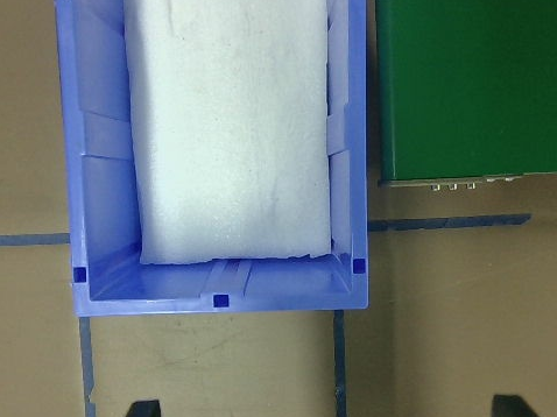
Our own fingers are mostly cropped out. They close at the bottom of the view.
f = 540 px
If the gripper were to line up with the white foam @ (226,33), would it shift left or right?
left

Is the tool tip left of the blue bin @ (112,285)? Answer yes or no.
No

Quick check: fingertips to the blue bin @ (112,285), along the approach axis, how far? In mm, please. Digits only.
241

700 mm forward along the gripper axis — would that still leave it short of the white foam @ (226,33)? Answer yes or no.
No

